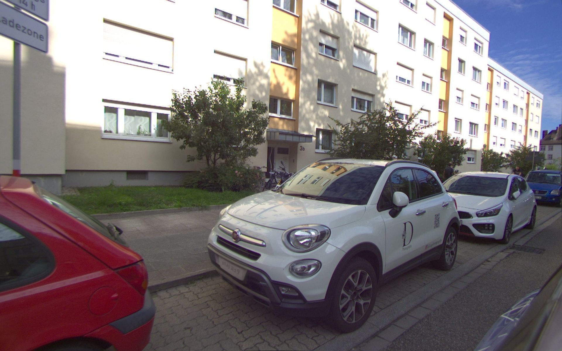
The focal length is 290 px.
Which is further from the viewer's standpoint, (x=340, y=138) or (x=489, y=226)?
(x=340, y=138)

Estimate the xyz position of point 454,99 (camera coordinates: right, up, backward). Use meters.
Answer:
(16.61, 6.52, -27.17)

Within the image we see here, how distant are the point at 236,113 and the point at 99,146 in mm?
5116

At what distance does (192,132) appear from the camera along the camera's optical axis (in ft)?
35.7

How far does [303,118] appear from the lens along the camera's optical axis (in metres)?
16.2

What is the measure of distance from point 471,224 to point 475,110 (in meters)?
30.0

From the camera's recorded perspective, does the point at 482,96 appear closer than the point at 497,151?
Yes

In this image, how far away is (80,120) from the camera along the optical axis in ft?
33.2

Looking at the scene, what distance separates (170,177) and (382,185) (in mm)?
10574

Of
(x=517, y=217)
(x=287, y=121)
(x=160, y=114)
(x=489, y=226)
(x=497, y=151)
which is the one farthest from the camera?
(x=497, y=151)

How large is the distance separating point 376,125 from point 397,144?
1633 millimetres

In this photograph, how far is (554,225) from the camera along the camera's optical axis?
8.38 metres

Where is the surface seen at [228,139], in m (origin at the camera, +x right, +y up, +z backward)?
(-1.68, 1.08, -9.95)

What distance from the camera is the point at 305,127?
16.3 m

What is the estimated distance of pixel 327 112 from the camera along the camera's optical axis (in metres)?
17.3

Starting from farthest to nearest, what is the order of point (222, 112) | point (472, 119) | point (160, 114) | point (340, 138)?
point (472, 119), point (340, 138), point (160, 114), point (222, 112)

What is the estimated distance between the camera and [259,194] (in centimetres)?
350

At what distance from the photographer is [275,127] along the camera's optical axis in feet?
51.0

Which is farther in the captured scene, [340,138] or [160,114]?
[340,138]

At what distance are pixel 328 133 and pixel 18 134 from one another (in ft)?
48.1

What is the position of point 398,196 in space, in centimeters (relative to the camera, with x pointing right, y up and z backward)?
(131, -26, -315)

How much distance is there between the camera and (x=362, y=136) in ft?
50.5

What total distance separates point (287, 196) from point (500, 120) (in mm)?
51028
